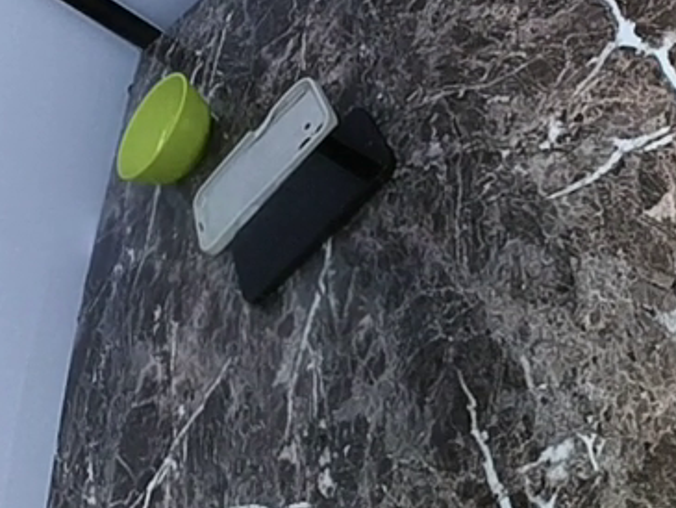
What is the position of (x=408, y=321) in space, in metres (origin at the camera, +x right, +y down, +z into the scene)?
(0.038, 0.037, 0.342)

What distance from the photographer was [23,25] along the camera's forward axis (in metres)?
0.748

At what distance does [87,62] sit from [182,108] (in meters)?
0.384

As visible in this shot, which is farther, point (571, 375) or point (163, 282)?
point (163, 282)

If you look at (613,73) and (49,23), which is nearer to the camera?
(613,73)

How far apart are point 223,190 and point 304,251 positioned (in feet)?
0.451

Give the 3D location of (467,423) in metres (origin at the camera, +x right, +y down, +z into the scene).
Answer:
(0.062, 0.081, 0.293)

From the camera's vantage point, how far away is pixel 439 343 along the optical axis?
32.2 centimetres

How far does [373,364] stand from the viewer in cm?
34.7

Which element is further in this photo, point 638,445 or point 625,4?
point 625,4

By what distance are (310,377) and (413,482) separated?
0.336ft

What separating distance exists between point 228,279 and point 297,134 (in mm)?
121

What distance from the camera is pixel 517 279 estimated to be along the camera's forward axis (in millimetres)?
304

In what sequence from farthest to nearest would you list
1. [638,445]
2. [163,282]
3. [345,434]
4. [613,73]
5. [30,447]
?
[30,447]
[163,282]
[345,434]
[613,73]
[638,445]

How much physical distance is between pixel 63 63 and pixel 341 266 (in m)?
0.602

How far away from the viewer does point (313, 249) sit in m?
0.416

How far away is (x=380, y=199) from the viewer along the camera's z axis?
15.46 inches

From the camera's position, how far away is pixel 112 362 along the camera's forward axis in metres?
0.558

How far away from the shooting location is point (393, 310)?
0.353 meters

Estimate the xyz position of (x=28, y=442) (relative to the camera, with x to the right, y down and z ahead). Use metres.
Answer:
(-0.319, 0.203, 0.594)

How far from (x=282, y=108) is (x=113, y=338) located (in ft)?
0.879

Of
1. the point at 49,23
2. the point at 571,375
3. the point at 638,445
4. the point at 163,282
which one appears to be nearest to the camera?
the point at 638,445

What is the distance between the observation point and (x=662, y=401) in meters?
0.232
